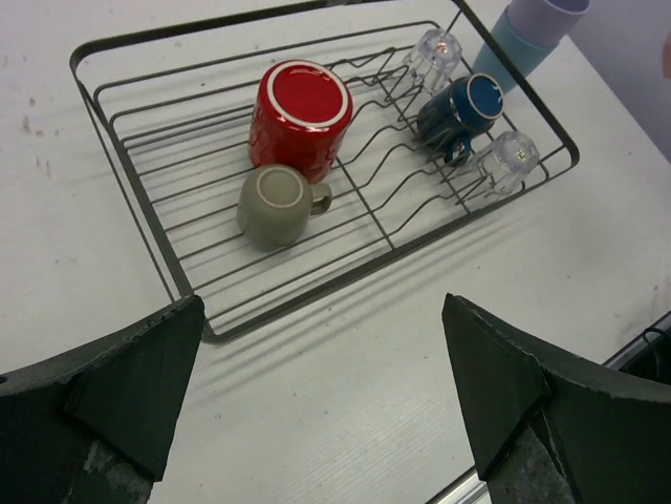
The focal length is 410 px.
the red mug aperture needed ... 8 centimeters
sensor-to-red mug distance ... 34 centimeters
